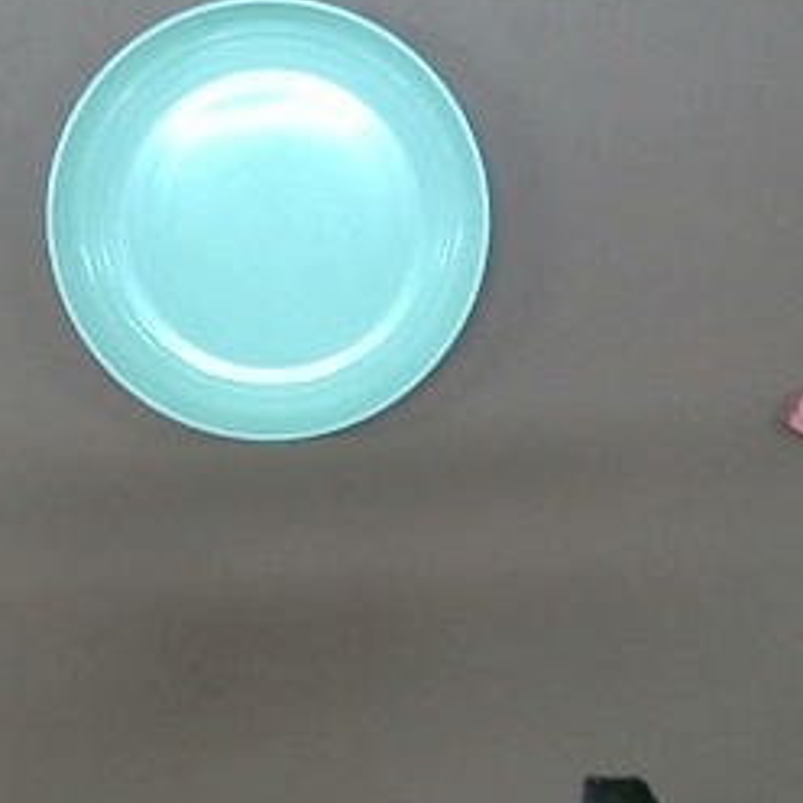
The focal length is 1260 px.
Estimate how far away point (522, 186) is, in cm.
57.9
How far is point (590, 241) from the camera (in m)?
0.58
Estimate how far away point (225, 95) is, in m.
0.57
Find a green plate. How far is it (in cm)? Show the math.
Pixel: (263, 218)
Edges: (46, 220), (490, 220)
Size in the image = 490 - 46 = 444 px
Real size ≈ 19.7 cm
Distance = focal length × real size / size in the image = 1260 × 19.7 / 444 = 55.9 cm
